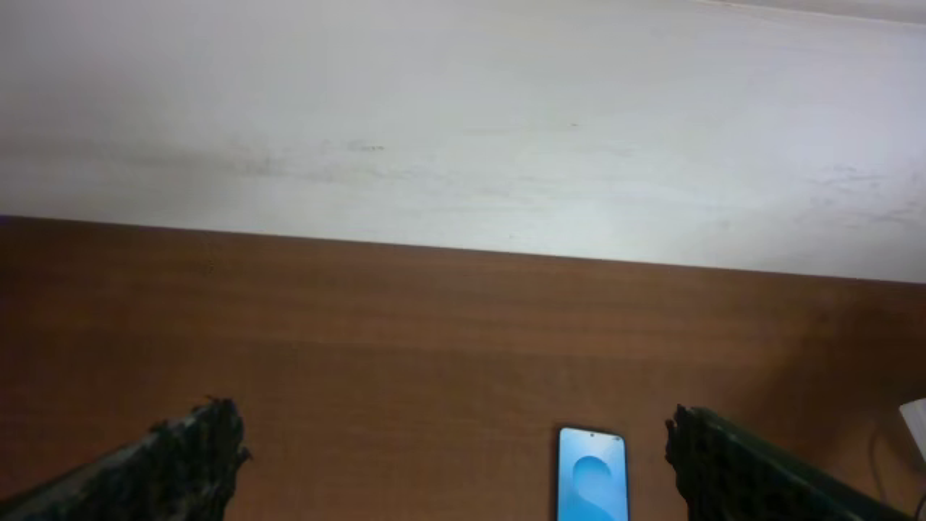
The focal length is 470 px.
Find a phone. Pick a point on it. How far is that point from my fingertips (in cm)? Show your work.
Where the fingertips would meet: pixel (459, 428), depth ≈ 9.5 cm
Phone: pixel (593, 498), depth ≈ 48.5 cm
Forward = object depth - fingertip depth = 48.5 - 9.5 = 39.0 cm
Right of the fingertips ≈ 13.5 cm
Down from the fingertips ≈ 21.2 cm
Straight-line distance = √(forward² + right² + down²) = √(39.0² + 13.5² + 21.2²) = 46.4 cm
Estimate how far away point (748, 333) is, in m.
0.631
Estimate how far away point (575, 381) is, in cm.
56.5
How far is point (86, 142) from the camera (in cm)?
50.2
